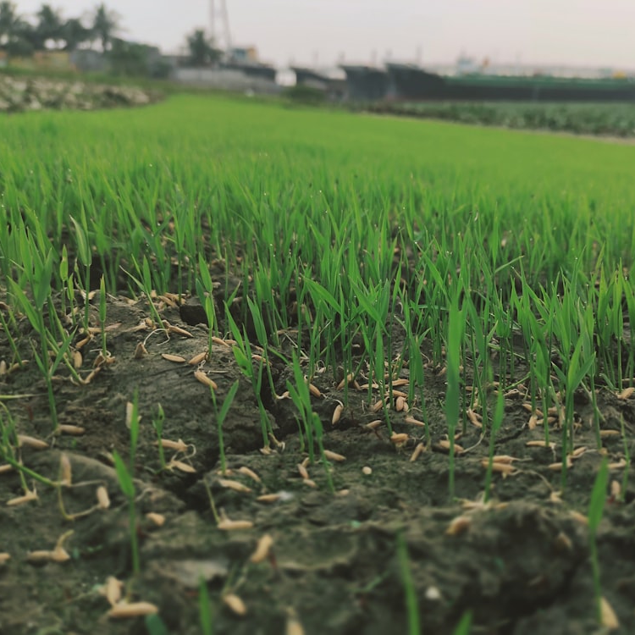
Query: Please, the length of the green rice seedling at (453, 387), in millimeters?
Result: 41 mm
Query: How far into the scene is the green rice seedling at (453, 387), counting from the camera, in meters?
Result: 0.150 m
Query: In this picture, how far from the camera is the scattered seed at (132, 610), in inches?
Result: 5.1 in
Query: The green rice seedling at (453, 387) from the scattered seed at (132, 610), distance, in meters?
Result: 0.071 m
